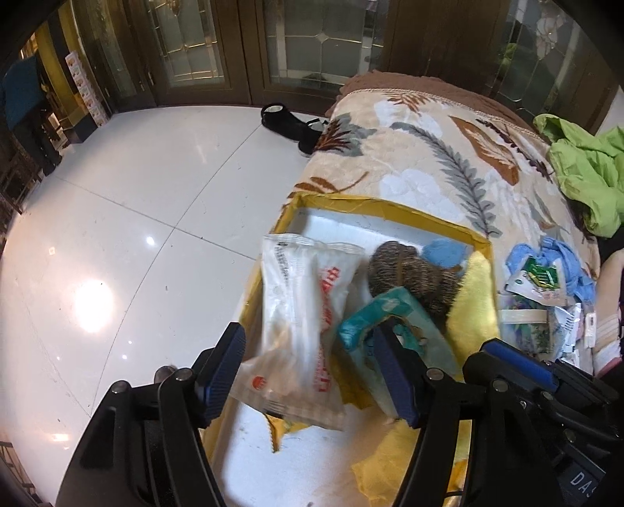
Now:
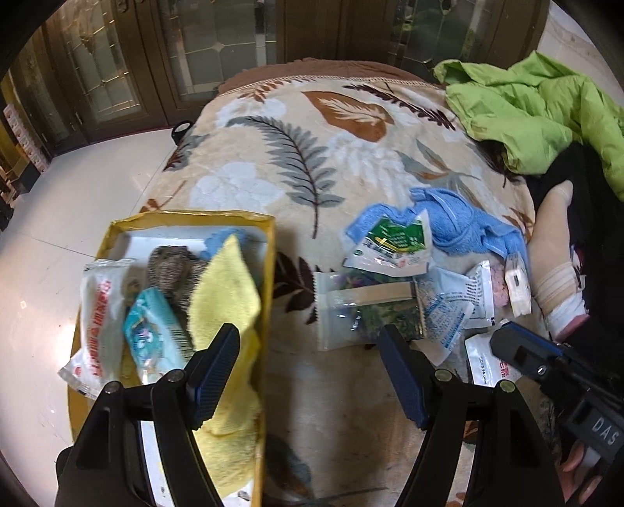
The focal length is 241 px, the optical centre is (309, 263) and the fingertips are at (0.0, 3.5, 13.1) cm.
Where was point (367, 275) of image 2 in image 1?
[525, 301]
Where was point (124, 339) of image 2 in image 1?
[338, 340]
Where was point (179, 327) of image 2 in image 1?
[439, 333]
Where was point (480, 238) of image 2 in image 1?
[575, 285]
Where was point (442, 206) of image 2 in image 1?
[564, 256]
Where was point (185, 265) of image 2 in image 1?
[434, 269]
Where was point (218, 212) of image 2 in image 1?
[452, 224]
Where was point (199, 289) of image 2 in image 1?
[461, 297]
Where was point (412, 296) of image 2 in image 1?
[546, 321]
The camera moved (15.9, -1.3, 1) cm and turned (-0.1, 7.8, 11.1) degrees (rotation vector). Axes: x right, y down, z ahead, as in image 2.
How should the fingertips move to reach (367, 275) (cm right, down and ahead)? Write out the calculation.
Same point in image 1: (525, 301)
Lens distortion: too large to triangulate
Estimated depth ≈ 19.4 cm
Right of the camera = (x - centre x) × depth / focal length = (367 - 309) × 19.4 / 241 = 4.7 cm
Down from the camera = (y - centre y) × depth / focal length = (275 - 263) × 19.4 / 241 = 1.0 cm
Offset = (right, down, depth) - fingertips = (4.7, 1.0, 19.4) - (0.0, 3.5, 13.1) = (4.7, -2.5, 6.3) cm
Between the fingers? no
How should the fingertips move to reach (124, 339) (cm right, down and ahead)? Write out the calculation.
Same point in image 1: (338, 340)
Lens distortion: too large to triangulate
Estimated depth ≈ 14.8 cm
Right of the camera ≈ -15.3 cm
Down from the camera ≈ 6.3 cm
Offset = (right, down, depth) - fingertips = (-15.3, 6.3, 14.8) - (0.0, 3.5, 13.1) = (-15.3, 2.8, 1.7) cm
Between the fingers? no
